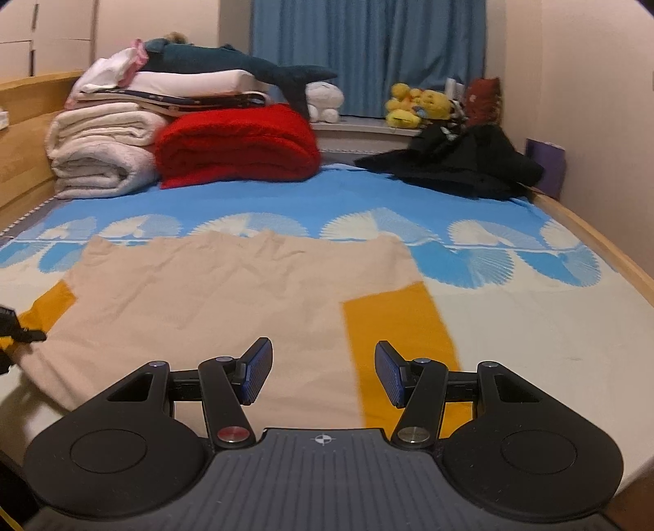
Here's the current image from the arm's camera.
Question: Find a large beige shirt. Give the pixel, then the depth in cm. Not visible? Then just say n/a.
Answer: (x=229, y=294), 35.6 centimetres

Question: Where in the image do you see the shark plush, and how far from the camera (in cm)? Not visible? Then just say n/a.
Answer: (x=229, y=61), 95.4 centimetres

Question: Is the point at (x=68, y=257) farther from the camera than the folded red blanket, or is it the other way around? Use a full sentence. Not visible? Then just say n/a.
Answer: Comparing how far the point at (x=68, y=257) and the folded red blanket are from the camera, the farther is the folded red blanket.

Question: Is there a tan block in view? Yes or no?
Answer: No

Question: How far into the scene is the bed cover at (x=368, y=196), counting from the camera? Use a full sentence. Not visible? Then just say n/a.
Answer: The bed cover at (x=368, y=196) is at a depth of 89.1 centimetres.

